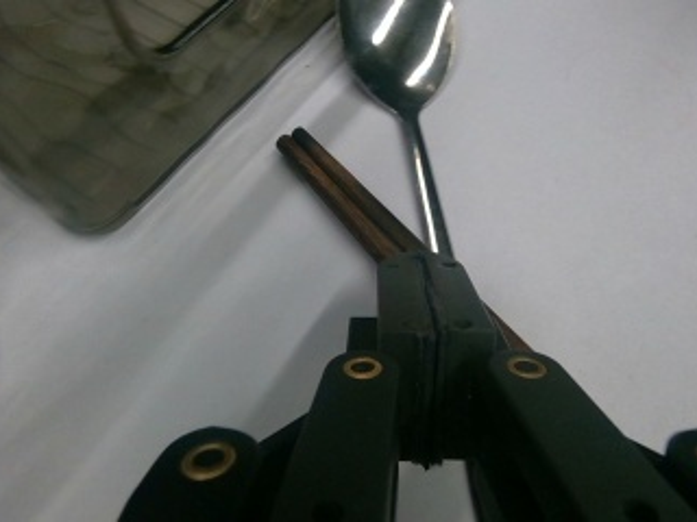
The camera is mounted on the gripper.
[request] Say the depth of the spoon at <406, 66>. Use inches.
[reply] 5.3 inches
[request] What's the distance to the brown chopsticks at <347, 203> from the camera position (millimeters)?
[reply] 122 millimeters
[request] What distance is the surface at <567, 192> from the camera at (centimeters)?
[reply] 12.8 centimeters
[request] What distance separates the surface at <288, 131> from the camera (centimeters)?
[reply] 13.7 centimeters
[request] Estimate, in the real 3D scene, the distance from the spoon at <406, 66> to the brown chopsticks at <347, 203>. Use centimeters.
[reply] 4.6 centimeters
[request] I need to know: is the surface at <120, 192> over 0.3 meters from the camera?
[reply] no
